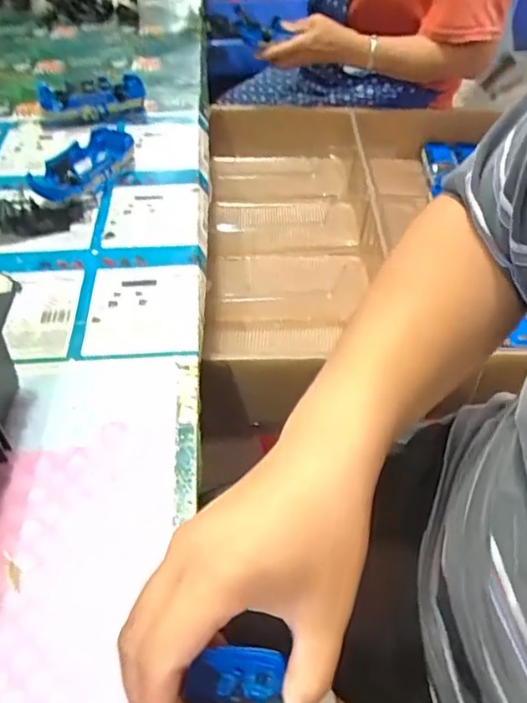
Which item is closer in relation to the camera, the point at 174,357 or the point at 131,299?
the point at 174,357

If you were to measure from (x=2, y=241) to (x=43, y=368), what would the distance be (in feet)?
0.65

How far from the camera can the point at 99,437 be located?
16.28 inches

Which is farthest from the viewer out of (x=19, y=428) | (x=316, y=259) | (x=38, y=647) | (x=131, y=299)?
(x=316, y=259)

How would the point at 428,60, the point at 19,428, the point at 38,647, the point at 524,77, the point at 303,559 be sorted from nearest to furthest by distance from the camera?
the point at 303,559, the point at 38,647, the point at 19,428, the point at 428,60, the point at 524,77

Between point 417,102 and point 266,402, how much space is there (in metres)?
0.77

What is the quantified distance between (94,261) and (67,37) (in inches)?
30.38

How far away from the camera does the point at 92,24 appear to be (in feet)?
3.67

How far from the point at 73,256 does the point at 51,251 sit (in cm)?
2.8

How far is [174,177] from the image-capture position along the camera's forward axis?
67.7 centimetres

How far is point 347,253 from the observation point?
2.822ft

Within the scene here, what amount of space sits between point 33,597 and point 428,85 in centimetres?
105.6

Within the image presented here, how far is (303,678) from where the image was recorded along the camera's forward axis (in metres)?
0.24

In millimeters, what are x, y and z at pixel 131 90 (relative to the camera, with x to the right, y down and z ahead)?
(-191, -377, 801)

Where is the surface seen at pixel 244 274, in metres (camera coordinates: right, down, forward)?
(-0.029, -0.118, 0.857)

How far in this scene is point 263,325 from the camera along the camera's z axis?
760 millimetres

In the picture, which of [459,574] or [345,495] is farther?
[459,574]

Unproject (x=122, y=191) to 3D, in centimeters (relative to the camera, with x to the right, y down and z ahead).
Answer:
(-16.5, -18.7, 64.8)

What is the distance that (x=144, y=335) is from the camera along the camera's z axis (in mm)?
489

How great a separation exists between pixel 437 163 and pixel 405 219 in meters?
0.30

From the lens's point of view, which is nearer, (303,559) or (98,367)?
(303,559)

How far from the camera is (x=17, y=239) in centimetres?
58.5

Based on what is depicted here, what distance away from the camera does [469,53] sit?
3.057ft
